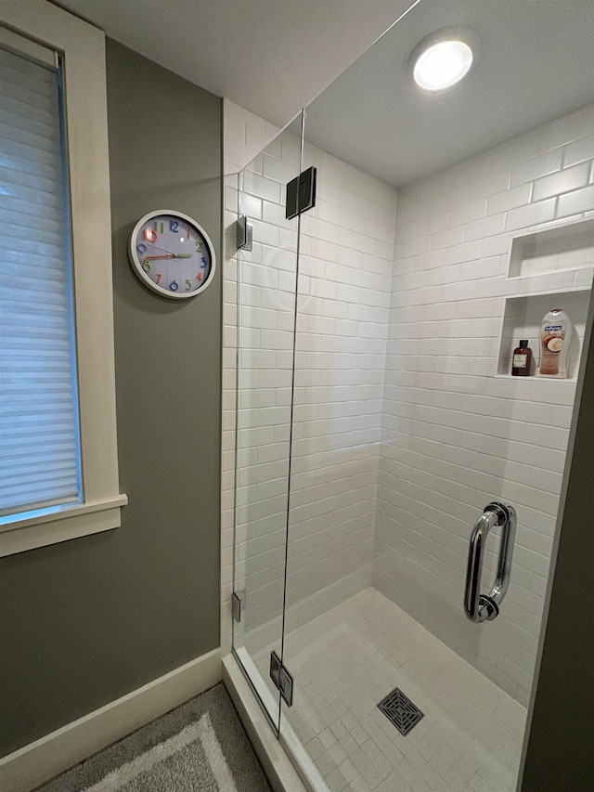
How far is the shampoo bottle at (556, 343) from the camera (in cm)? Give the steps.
Edge pixels: (558, 309), (551, 378)
Actual span ≈ 26.1 cm
Span in the image = sqrt((558 - 551)^2 + (378 - 309)^2) = 69 px
Focal length ≈ 300 px
Depth = focal length * actual span / span in the image = 300 * 26.1 / 69 = 113.5 cm
